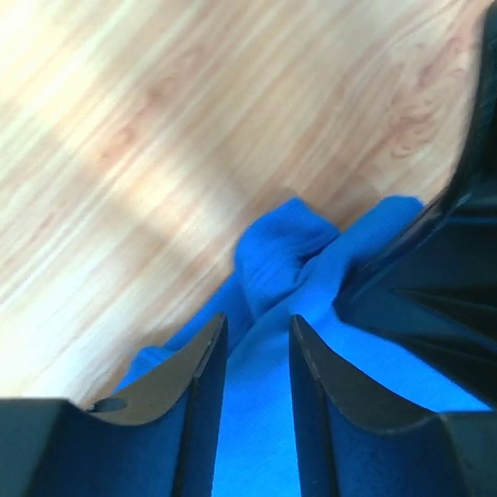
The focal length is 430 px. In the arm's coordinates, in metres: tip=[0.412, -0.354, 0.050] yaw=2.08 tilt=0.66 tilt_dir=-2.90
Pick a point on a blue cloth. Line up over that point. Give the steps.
Blue cloth: pixel (292, 260)
Spot straight below the gripper: (250, 310)
Offset right in the image ≈ 0.017 m
Offset up in the image ≈ 0.018 m
Image right, in the arm's axes = (cos(yaw), sin(yaw)) = (cos(2.08), sin(2.08)) = (-0.487, 0.873)
Image up, in the arm's axes = (-sin(yaw), cos(yaw)) = (-0.873, -0.487)
Move = offset right * image right + offset up * image up = 0.017 * (-0.487, 0.873) + 0.018 * (-0.873, -0.487) = (-0.024, 0.006) m
New position = tip + move = (0.412, -0.354) + (-0.024, 0.006) = (0.388, -0.348) m
Length of the move = sqrt((-0.024)^2 + 0.006^2) = 0.025 m
Lined up before the move (within 0.02 m)? 0.025 >= 0.02, so no
